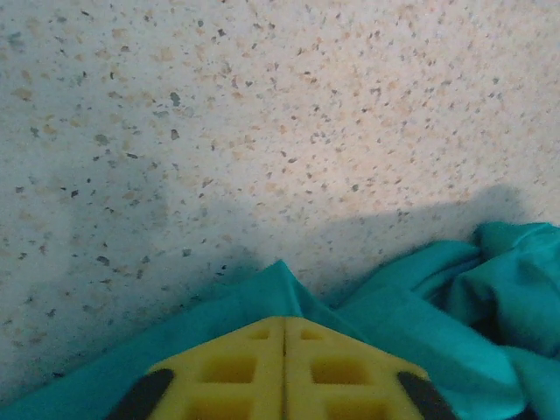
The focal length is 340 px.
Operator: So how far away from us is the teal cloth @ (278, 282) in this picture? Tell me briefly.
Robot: 10 cm, roughly.
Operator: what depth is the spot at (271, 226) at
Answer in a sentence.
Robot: It's roughly 13 cm from the lens.
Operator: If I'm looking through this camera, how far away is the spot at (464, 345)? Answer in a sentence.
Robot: It's 11 cm away.
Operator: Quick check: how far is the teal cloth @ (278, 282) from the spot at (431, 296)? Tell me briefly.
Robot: About 8 cm apart.
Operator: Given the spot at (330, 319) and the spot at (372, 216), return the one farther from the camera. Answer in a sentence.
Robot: The spot at (372, 216) lies farther out.
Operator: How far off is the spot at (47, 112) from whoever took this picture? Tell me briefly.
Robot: Somewhere near 10 cm.
